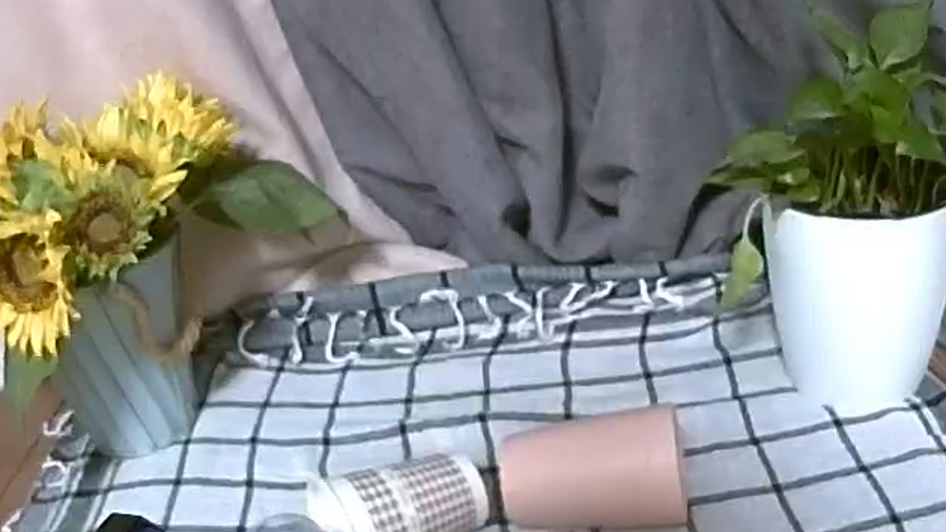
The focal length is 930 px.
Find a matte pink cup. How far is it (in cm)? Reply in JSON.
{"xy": [597, 472], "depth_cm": 52.6}
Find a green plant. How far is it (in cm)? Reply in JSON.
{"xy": [830, 161], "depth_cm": 59.5}
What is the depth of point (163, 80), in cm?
65.8
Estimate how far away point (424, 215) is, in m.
0.822
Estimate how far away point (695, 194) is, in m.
0.738
